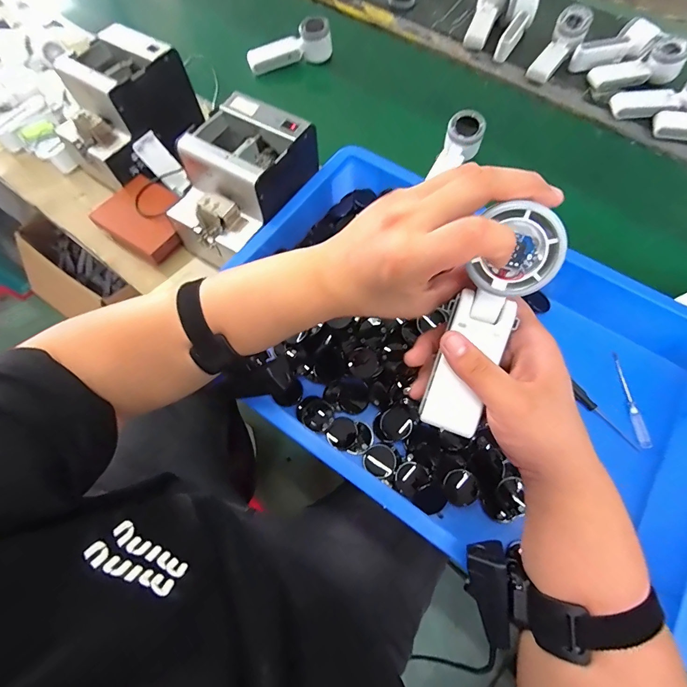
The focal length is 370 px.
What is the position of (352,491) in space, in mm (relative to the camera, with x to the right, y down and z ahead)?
(14, 244, 616)

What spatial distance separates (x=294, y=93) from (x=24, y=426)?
800 millimetres

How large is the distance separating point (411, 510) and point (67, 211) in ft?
2.23

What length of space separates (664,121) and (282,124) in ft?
2.24

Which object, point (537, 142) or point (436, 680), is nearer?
point (537, 142)

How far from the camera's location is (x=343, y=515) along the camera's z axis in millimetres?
568

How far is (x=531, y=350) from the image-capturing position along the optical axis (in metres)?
0.26

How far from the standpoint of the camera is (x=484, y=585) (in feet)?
0.97

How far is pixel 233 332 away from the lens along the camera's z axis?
1.015 feet

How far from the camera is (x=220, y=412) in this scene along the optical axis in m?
0.72

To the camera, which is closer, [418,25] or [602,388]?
[602,388]

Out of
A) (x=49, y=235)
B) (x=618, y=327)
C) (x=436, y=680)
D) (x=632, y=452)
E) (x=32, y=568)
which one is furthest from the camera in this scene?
(x=49, y=235)

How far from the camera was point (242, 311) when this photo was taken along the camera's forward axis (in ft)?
1.00

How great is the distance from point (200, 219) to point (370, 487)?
391mm

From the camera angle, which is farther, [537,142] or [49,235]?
[49,235]

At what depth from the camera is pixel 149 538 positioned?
292mm

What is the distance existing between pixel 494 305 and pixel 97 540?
0.32 meters

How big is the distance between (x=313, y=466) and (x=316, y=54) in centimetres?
103.8

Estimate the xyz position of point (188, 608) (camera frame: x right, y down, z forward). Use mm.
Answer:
(-104, 178, 252)

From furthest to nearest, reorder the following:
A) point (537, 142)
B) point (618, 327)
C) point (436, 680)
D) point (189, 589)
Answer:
point (436, 680)
point (537, 142)
point (618, 327)
point (189, 589)

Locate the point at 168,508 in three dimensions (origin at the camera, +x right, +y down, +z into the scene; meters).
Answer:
(-0.157, 0.147, 0.335)

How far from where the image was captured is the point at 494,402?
0.24m

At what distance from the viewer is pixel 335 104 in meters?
0.81
